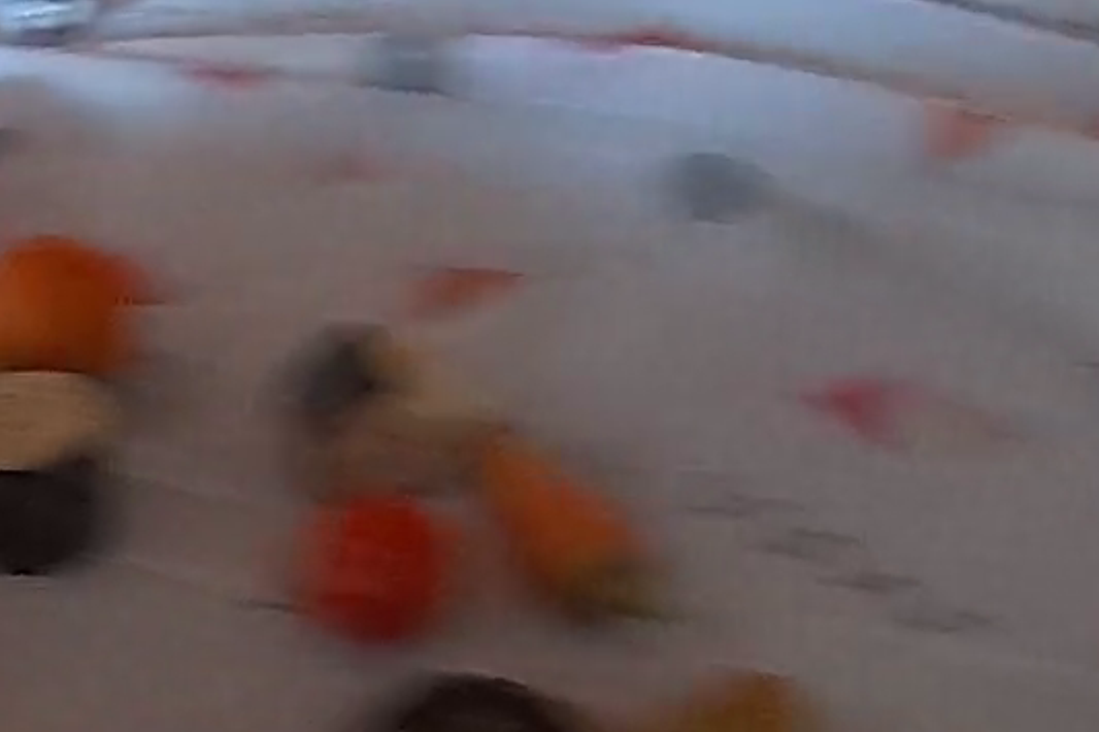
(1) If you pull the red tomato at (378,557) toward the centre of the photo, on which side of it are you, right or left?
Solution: right
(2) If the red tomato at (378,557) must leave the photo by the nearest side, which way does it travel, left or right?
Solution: left
